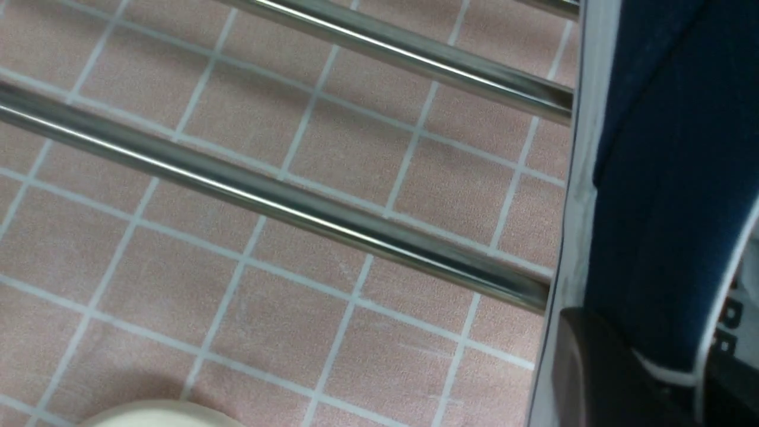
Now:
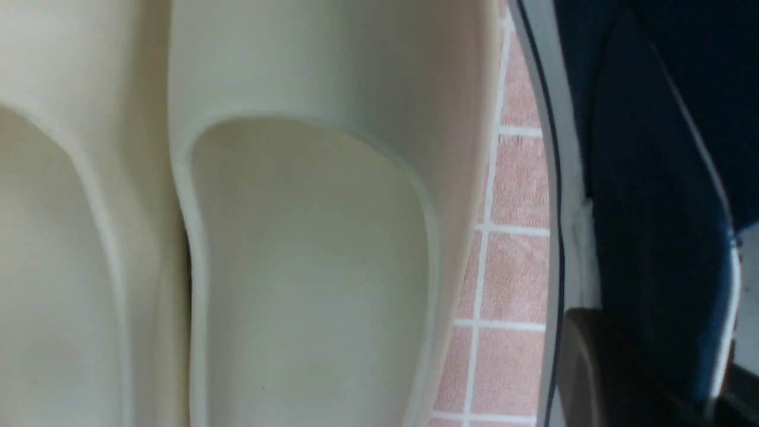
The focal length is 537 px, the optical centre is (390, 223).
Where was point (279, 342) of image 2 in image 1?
out of view
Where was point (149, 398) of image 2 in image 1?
out of view
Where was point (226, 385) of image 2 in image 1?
out of view
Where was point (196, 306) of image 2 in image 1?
out of view
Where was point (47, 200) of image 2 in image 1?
out of view
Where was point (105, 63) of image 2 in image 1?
out of view
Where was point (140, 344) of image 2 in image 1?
out of view
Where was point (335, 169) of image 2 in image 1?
out of view
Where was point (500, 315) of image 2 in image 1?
out of view
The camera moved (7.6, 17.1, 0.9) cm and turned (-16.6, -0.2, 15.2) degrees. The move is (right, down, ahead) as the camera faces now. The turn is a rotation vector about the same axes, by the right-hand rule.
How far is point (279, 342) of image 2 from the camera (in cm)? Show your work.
Match in image 1: out of view, so can't triangulate
Depth by eye ≈ 21.4 cm
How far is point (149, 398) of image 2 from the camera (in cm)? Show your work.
Match in image 1: out of view, so can't triangulate
Depth by eye ≈ 20.4 cm
